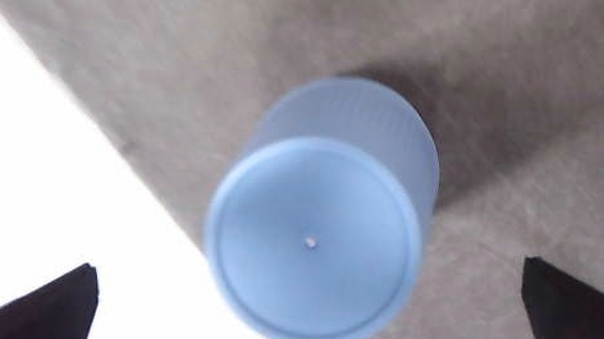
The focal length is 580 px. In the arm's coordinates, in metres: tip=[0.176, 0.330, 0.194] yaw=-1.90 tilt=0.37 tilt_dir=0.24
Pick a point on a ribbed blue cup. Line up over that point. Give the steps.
Ribbed blue cup: pixel (317, 224)
Where the gripper would land: (333, 247)
Error right in the picture ≈ -0.004 m
Error up in the picture ≈ 0.006 m
Picture right, in the arm's axes = (cos(yaw), sin(yaw)) = (cos(-1.90), sin(-1.90)) = (-0.323, -0.946)
Picture up, in the arm's axes = (-sin(yaw), cos(yaw)) = (0.946, -0.323)
Move = error right × picture right + error up × picture up = -0.004 × (-0.323, -0.946) + 0.006 × (0.946, -0.323) = (0.007, 0.002) m
Goal = tip + move = (0.176, 0.330) + (0.007, 0.002) = (0.183, 0.332) m
Length of the move = √(0.007² + 0.002²) = 0.007 m
Lined up before moving (within 0.02 m)? 0.007 < 0.02, so yes
